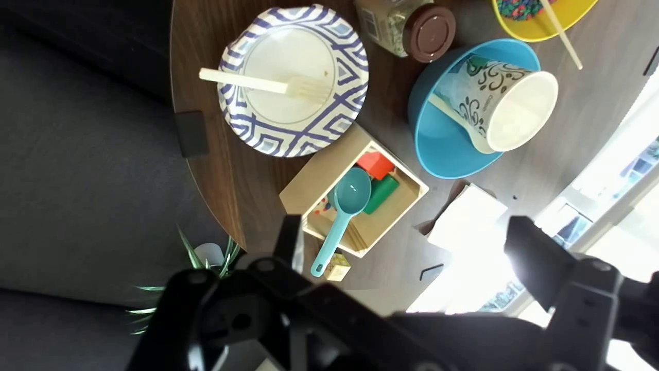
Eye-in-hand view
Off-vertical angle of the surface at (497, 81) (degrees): 5°
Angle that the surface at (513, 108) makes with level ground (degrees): 1°
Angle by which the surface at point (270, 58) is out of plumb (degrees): 87°
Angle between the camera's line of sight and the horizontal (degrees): 47°
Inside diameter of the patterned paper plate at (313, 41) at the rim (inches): 5.3 inches
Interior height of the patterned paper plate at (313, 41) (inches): 1.4 inches
